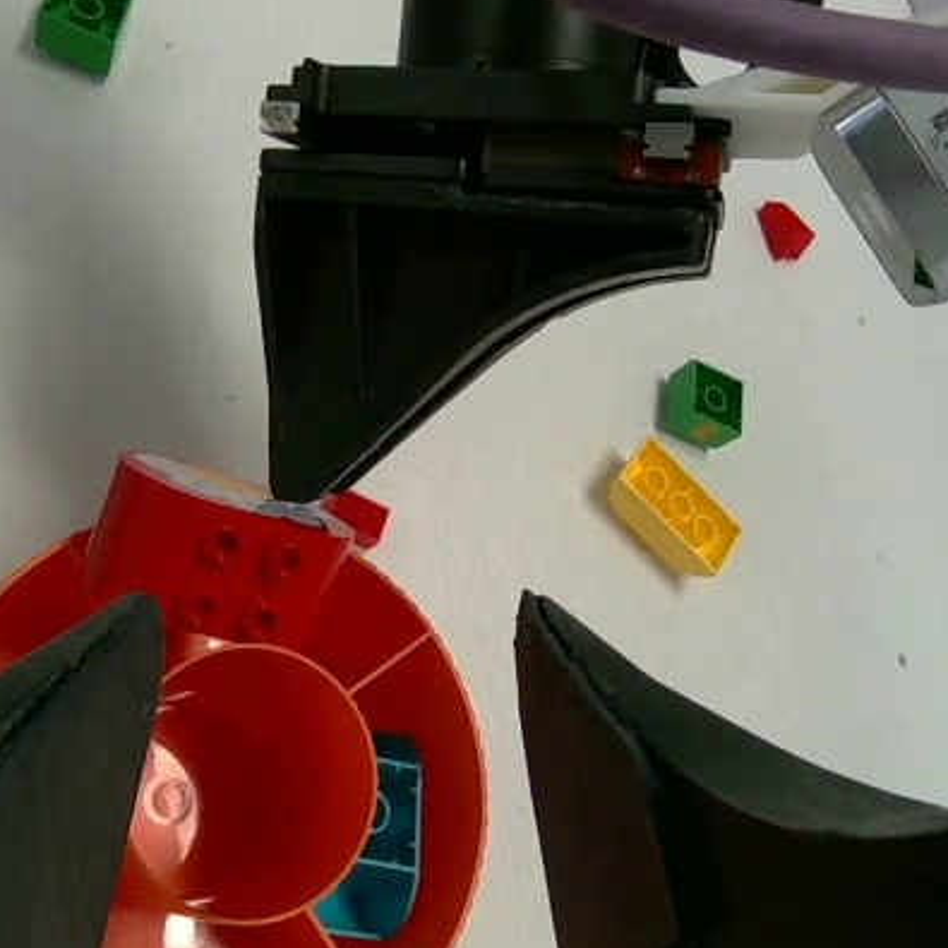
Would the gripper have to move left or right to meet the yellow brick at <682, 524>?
Right
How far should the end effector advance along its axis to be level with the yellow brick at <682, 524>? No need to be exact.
19 centimeters
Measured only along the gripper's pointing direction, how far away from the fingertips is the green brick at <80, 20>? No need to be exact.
32 centimeters
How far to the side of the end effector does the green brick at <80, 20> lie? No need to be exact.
Left by 12 centimeters
